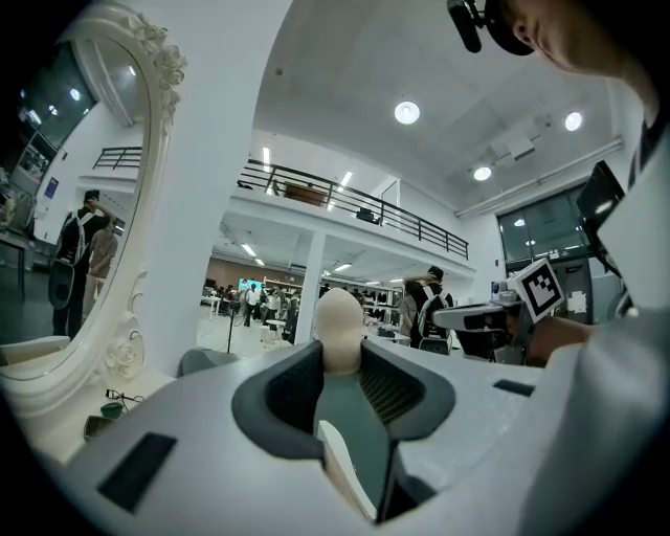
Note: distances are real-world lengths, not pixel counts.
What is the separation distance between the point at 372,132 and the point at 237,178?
3955 mm

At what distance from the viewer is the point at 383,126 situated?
10.084ft

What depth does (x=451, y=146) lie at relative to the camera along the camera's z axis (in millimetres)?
3157

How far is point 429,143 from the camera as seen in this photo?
3297mm

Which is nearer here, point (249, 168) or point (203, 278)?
point (203, 278)

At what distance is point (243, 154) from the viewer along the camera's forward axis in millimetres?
799

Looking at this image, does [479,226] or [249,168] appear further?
[479,226]

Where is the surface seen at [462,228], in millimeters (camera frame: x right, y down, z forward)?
(4909, -1438, 5213)

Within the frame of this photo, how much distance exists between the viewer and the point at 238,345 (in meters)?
2.965

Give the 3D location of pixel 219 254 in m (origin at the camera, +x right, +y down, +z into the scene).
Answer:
(-4.238, -0.371, 4.930)

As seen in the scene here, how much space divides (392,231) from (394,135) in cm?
259.3

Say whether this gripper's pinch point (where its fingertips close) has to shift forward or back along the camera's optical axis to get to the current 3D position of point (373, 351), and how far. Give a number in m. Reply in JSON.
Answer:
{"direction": "back", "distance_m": 0.027}

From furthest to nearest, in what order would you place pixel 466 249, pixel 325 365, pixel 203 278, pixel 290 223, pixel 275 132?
pixel 466 249
pixel 275 132
pixel 290 223
pixel 203 278
pixel 325 365

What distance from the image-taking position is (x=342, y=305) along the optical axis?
10.1cm

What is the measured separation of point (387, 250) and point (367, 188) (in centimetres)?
307.0

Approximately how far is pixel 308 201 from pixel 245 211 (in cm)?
123.5

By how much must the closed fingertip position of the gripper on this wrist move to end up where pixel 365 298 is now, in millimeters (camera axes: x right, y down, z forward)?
(591, 652, 3134)

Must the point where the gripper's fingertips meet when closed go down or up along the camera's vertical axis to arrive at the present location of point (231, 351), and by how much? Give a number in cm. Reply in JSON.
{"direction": "down", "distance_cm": 167.5}

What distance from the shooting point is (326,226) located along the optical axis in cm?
294.2

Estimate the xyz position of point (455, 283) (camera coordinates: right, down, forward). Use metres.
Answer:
(4.370, 0.664, 5.034)

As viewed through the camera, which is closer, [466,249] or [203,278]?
[203,278]

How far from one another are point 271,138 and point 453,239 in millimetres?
6568

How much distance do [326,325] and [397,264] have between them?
4.466 metres

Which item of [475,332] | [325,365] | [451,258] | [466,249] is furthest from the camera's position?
[466,249]

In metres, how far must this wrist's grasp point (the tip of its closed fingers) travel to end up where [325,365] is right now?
0.026

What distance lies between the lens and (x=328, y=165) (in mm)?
4560

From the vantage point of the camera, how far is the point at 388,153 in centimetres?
369.2
